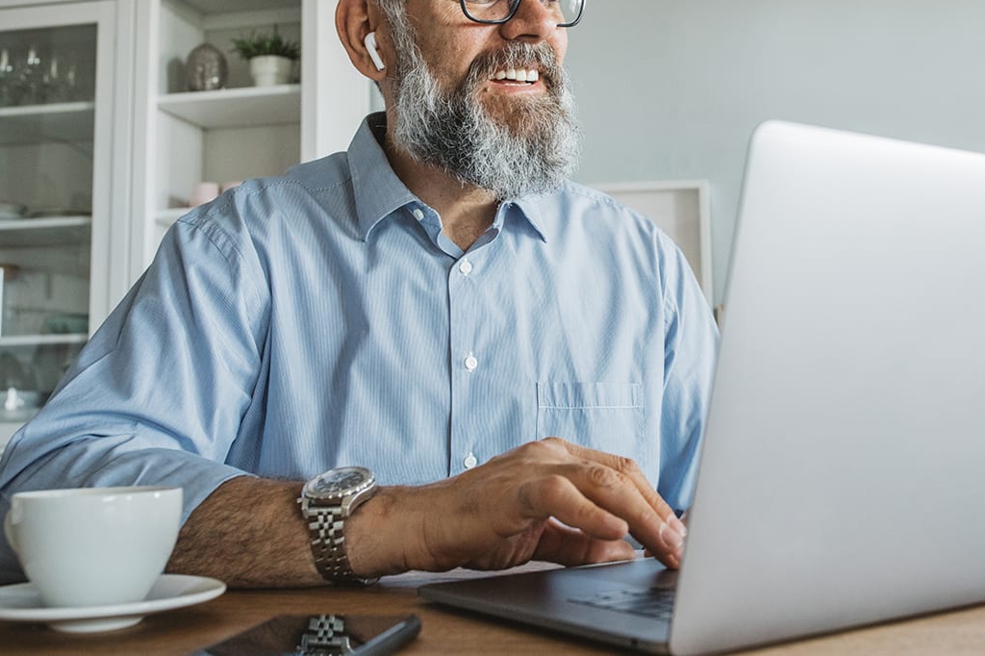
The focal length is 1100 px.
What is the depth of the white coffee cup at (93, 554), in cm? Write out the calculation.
Opposite edges: (4, 529), (180, 529)
Physical size ≈ 10.0 cm
Apparent size = 180 − 4 = 176 px
Distance = focal length × physical size / apparent size = 1100 × 10.0 / 176 = 62.5 cm
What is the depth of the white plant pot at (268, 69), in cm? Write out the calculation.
Opposite edges: (249, 70), (293, 70)
Physical size ≈ 12.6 cm
Apparent size = 293 − 249 = 44 px
Distance = focal length × physical size / apparent size = 1100 × 12.6 / 44 = 315.0 cm
